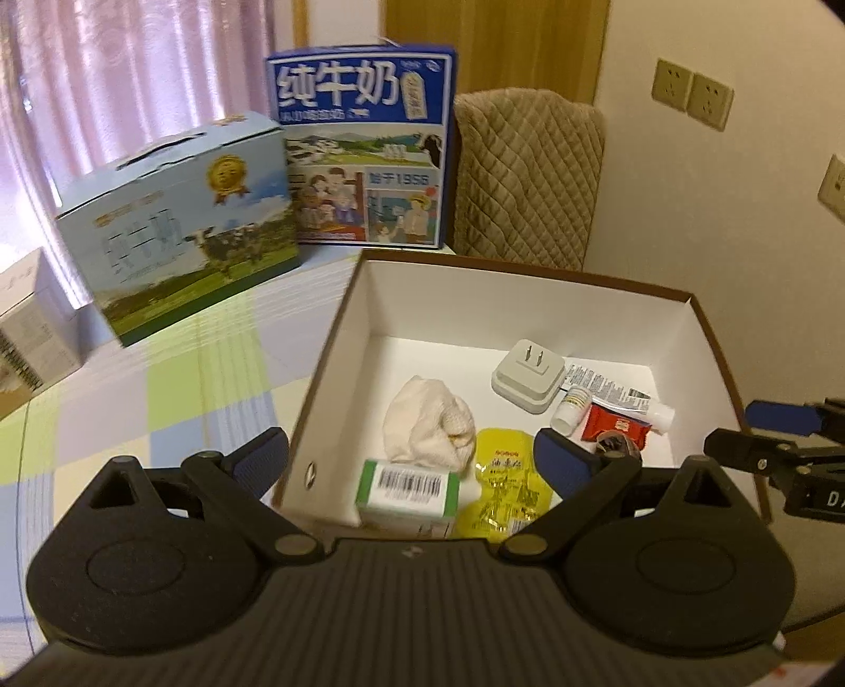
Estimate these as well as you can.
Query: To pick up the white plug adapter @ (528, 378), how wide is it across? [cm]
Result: Around 6.5 cm, I'd say.
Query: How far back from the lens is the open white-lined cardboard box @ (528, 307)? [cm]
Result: Estimated at 37.7 cm.
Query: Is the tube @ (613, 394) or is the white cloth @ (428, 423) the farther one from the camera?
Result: I think the tube.
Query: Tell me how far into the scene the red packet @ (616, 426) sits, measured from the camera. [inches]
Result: Somewhere near 13.2 in.
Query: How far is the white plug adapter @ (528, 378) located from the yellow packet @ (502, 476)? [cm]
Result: ~10.1 cm
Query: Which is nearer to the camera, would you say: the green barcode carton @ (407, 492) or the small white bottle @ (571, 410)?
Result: That's the green barcode carton.
